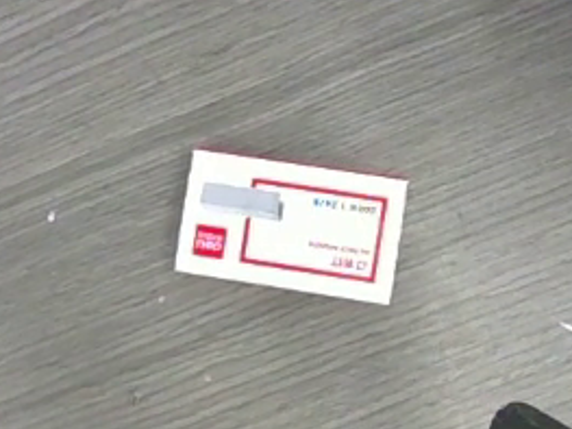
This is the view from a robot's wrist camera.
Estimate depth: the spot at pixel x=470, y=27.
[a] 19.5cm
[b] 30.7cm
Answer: [b] 30.7cm
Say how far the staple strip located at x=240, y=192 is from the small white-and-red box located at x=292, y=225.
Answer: 1.9cm
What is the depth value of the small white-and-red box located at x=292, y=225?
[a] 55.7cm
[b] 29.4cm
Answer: [b] 29.4cm
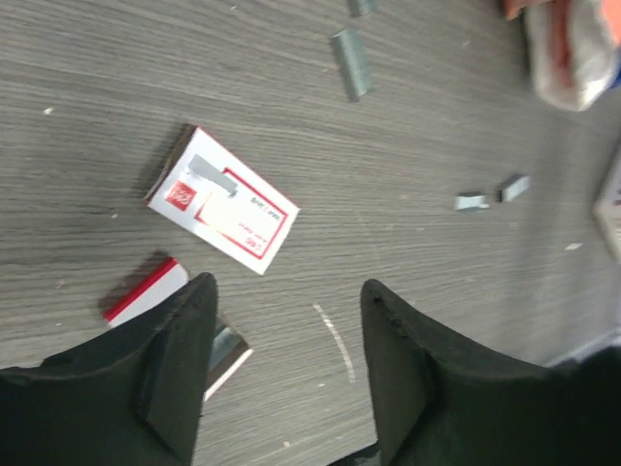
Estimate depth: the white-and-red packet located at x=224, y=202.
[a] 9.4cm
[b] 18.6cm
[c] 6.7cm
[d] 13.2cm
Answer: [b] 18.6cm
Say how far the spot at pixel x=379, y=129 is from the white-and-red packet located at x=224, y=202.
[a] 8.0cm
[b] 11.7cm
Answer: [b] 11.7cm
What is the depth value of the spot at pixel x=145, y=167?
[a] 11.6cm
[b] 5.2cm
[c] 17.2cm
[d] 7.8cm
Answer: [c] 17.2cm
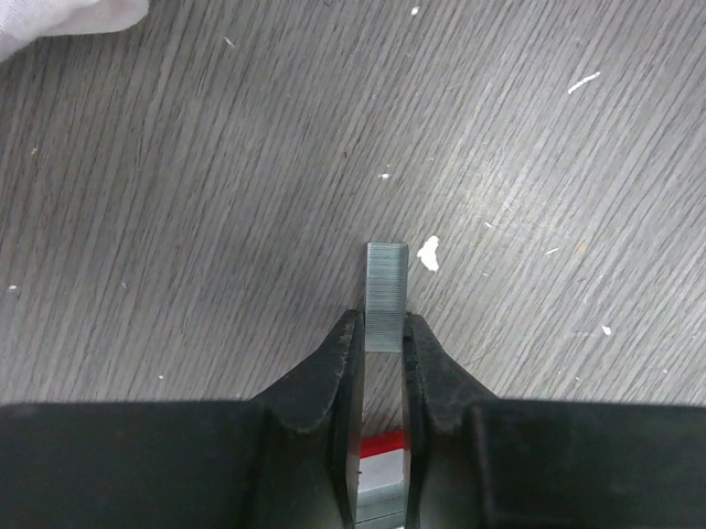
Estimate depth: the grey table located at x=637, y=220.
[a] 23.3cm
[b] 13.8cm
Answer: [b] 13.8cm
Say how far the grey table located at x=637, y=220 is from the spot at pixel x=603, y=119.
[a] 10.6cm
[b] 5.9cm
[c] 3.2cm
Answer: [c] 3.2cm
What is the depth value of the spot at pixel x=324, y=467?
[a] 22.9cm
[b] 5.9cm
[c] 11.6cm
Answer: [b] 5.9cm
